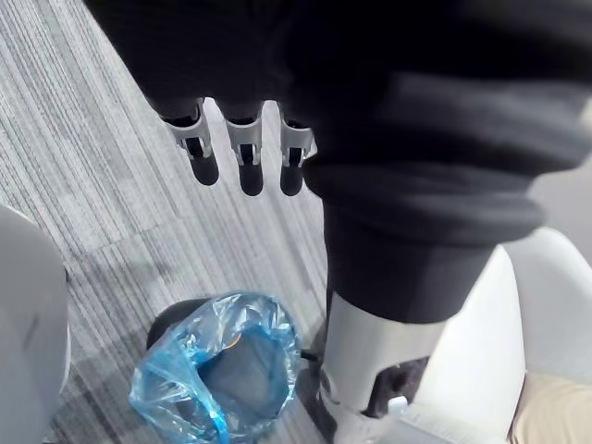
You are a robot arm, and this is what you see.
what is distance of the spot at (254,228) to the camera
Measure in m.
around 0.738 m
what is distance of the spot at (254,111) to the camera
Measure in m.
around 0.103 m
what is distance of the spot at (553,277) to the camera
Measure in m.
around 0.817 m
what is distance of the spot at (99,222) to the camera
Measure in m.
around 0.530 m
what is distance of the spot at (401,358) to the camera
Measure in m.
around 0.077 m
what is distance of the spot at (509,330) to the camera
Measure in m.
around 0.755 m
